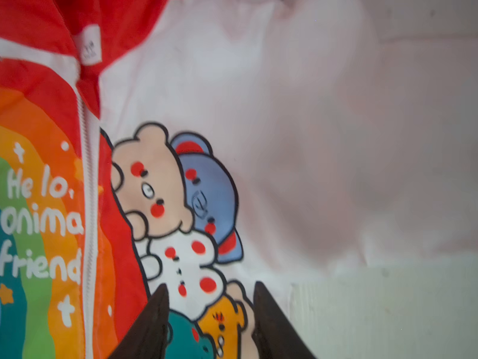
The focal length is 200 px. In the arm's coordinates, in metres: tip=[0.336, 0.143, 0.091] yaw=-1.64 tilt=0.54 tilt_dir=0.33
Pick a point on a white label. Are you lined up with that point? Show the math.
White label: at (87, 40)
Going straight down, the gripper lands at: (235, 247)
Gap right in the image ~ -0.137 m
Gap up in the image ~ 0.174 m
Image right, in the arm's axes = (cos(yaw), sin(yaw)) = (cos(-1.64), sin(-1.64)) = (-0.069, -0.998)
Image up, in the arm's axes = (-sin(yaw), cos(yaw)) = (0.998, -0.069)
Move = gap right * image right + gap up * image up = -0.137 * (-0.069, -0.998) + 0.174 * (0.998, -0.069) = (0.183, 0.125) m
Target = tip + move = (0.336, 0.143) + (0.183, 0.125) = (0.519, 0.268) m
Distance to move = sqrt(0.183**2 + 0.125**2) = 0.222 m
Lined up (within 0.02 m)? 0.222 >= 0.02, so no
